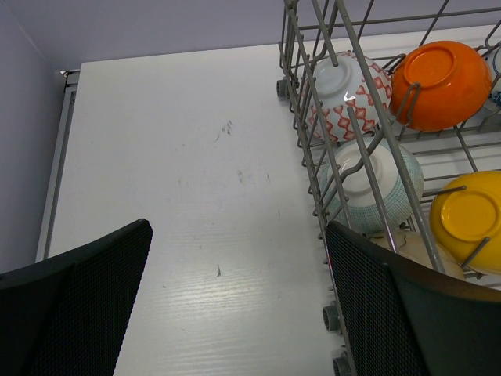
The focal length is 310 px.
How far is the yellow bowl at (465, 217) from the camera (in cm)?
31.7
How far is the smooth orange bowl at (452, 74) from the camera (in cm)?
36.3
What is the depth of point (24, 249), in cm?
41.0
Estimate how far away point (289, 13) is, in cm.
32.3
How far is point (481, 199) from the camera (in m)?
0.290
